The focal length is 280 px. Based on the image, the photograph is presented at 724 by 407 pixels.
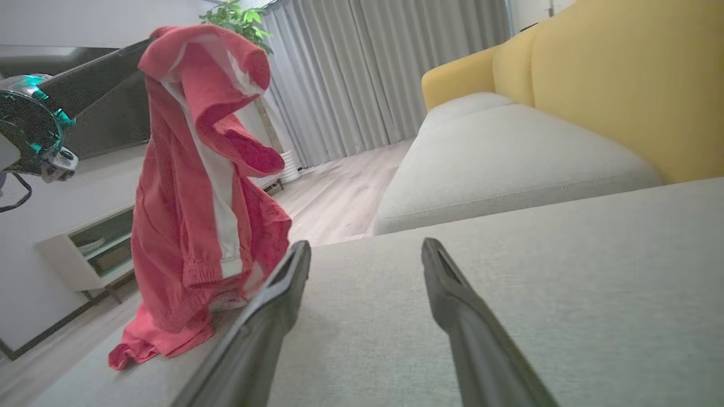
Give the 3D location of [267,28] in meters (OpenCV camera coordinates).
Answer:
(-1.191, -2.488, 3.441)

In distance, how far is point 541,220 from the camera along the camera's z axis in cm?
34.4

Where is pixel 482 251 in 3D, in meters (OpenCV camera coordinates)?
(0.139, 0.029, 0.322)

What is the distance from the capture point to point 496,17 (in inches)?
109.84

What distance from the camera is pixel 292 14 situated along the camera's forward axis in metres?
3.290

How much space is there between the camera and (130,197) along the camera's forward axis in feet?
6.687

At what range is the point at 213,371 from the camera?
6.2 cm

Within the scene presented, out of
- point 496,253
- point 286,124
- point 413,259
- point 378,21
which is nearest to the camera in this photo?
point 496,253

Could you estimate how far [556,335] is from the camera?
19.9 centimetres

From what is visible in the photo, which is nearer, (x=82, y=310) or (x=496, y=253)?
(x=496, y=253)

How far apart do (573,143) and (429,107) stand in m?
2.244

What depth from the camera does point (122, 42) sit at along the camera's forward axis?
6.920ft

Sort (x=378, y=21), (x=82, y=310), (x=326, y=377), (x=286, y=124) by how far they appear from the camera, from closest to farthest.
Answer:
(x=326, y=377)
(x=82, y=310)
(x=378, y=21)
(x=286, y=124)

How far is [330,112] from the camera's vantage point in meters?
3.682

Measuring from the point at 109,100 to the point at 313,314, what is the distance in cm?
258.0

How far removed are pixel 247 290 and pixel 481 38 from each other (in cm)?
357.8

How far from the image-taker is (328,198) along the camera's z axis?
221.1cm

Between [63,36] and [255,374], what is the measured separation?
116.60 inches

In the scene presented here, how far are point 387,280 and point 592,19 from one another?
2.887 feet

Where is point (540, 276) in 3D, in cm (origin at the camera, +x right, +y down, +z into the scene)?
(16.4, 4.7, 25.6)

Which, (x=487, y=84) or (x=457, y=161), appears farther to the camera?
(x=487, y=84)

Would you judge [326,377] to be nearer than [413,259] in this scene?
Yes

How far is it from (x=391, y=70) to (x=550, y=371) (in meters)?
3.657
